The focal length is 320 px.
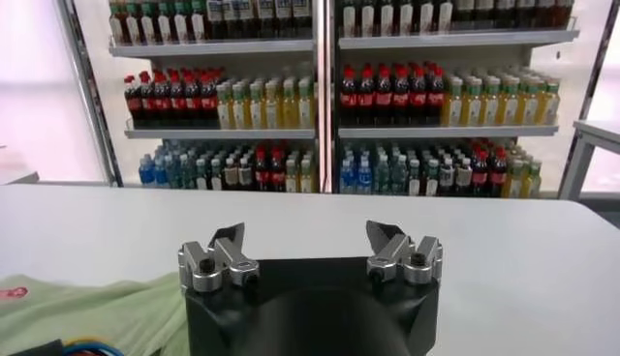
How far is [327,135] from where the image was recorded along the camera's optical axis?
4.288 feet

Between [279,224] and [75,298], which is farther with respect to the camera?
[279,224]

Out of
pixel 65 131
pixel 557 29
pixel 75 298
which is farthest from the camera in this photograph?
pixel 65 131

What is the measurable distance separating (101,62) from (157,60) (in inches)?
27.69

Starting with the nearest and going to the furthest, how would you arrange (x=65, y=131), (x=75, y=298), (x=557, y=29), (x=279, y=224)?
1. (x=75, y=298)
2. (x=279, y=224)
3. (x=557, y=29)
4. (x=65, y=131)

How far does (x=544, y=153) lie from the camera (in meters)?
1.671

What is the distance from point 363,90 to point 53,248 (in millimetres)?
1155

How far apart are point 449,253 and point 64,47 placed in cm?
260.2

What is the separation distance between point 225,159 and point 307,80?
0.554m

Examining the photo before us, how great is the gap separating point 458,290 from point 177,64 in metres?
1.752

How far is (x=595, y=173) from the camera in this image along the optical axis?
6.421ft

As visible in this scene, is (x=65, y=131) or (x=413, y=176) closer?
(x=413, y=176)

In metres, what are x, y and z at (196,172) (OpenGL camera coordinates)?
(-0.567, 0.045, -1.548)

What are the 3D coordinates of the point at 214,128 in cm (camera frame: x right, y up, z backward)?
(-44.6, 24.3, -144.3)

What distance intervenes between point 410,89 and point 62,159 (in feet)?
8.261

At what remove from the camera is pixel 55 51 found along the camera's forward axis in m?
2.071

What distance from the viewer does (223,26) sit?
1.332 meters

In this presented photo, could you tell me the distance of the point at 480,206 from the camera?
548 mm

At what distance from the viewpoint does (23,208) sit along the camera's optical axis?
58.6cm

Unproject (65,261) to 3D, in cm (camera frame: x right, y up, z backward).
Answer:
(-33.7, -10.8, -43.2)

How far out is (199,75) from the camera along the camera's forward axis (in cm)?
147.9

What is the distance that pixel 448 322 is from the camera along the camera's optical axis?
0.324m
